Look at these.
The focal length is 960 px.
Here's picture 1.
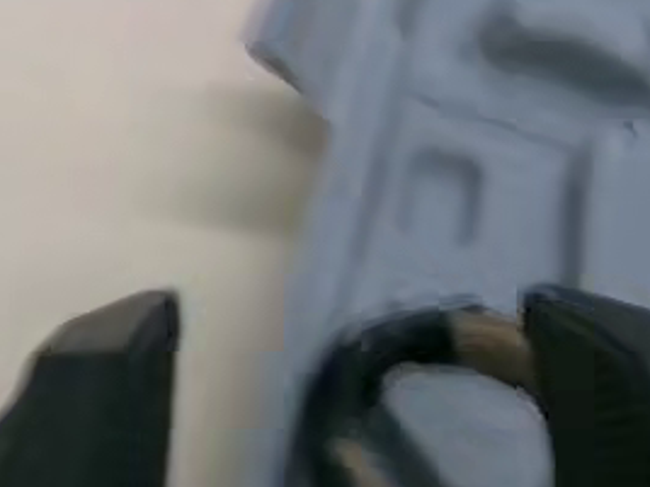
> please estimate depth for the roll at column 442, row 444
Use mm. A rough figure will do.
129
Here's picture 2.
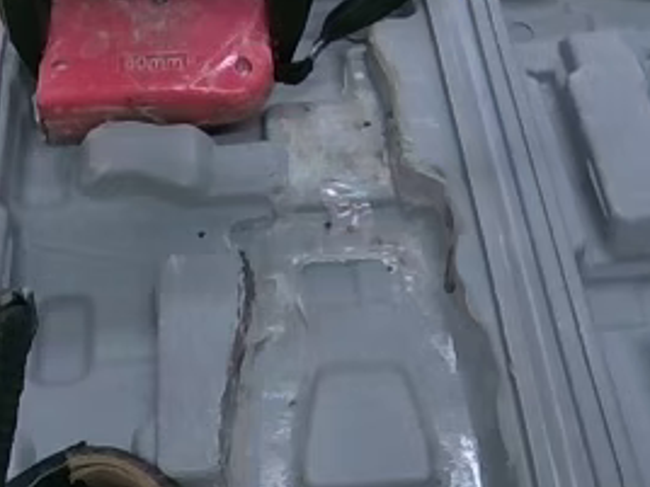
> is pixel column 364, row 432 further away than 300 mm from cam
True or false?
false
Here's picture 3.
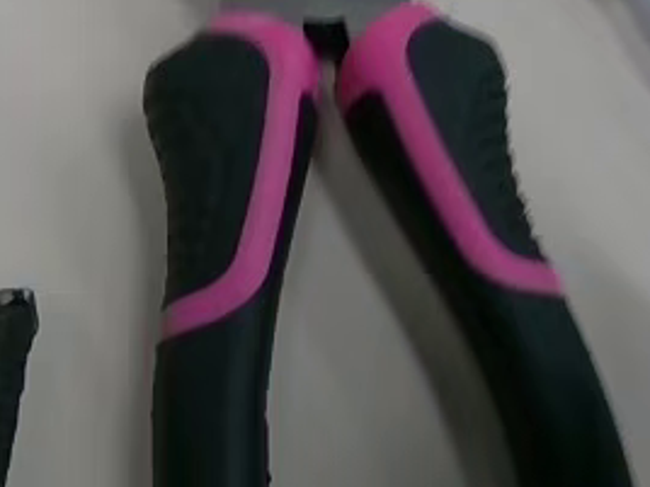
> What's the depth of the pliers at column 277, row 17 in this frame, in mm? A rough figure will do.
127
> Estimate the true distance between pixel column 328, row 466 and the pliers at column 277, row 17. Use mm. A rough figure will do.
59
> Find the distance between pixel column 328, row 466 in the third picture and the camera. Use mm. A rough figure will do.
110
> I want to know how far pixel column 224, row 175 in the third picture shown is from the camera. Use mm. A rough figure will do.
111
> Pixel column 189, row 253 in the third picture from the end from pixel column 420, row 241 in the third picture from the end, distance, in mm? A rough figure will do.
40
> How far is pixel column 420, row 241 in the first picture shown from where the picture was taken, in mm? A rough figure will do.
159
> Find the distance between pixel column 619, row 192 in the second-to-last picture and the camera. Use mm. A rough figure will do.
226
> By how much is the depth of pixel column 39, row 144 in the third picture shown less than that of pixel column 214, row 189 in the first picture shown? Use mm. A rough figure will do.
54
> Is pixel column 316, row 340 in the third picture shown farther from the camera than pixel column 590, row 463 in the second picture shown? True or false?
false
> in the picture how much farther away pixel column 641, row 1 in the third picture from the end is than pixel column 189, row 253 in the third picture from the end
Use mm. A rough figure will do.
44
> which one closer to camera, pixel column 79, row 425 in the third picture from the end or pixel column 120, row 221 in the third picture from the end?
pixel column 79, row 425 in the third picture from the end
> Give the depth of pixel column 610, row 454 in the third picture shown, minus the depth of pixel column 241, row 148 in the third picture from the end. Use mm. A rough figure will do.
-81
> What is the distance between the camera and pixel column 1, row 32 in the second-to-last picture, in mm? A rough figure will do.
260
